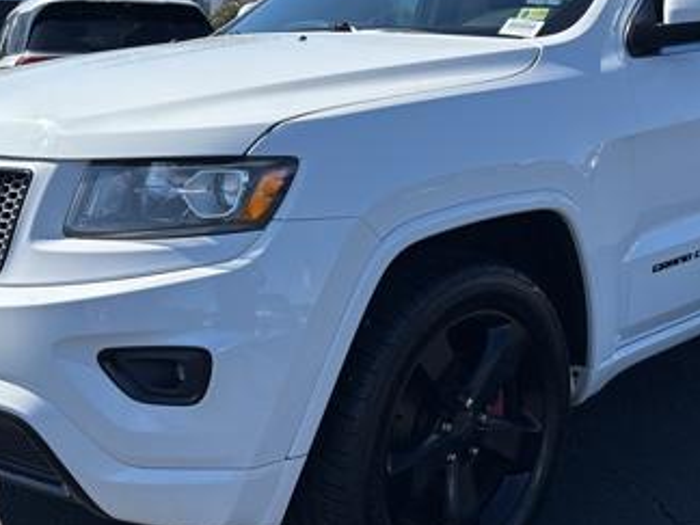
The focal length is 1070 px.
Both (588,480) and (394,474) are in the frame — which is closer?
(394,474)

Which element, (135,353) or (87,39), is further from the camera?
(87,39)

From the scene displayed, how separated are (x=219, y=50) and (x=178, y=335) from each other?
1277mm

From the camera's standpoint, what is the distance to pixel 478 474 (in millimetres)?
2888

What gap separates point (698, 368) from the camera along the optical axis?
15.1ft

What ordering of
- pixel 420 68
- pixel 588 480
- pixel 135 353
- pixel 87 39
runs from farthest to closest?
pixel 87 39 → pixel 588 480 → pixel 420 68 → pixel 135 353

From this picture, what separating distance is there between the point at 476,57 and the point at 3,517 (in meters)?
1.95

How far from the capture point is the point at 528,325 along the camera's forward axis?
9.04ft

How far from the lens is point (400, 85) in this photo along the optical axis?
2.51 meters

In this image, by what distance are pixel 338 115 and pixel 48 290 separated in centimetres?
70

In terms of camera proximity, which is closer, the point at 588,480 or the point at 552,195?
the point at 552,195

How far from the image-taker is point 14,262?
7.48ft

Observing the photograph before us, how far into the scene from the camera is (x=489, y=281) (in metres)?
2.58

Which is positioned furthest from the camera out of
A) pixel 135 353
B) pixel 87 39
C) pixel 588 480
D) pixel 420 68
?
pixel 87 39

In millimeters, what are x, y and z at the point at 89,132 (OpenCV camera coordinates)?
(-545, -272, 2259)

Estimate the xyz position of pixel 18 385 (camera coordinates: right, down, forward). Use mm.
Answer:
(-686, 255, 2252)

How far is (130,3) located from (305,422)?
7992 millimetres

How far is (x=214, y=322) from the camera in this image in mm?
2131

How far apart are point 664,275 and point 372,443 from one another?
4.06 ft

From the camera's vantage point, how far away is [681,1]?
116 inches

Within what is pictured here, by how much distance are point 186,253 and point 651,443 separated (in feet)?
7.38

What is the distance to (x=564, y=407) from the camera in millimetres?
2938

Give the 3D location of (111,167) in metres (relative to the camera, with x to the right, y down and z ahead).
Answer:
(-0.49, -0.20, 2.23)
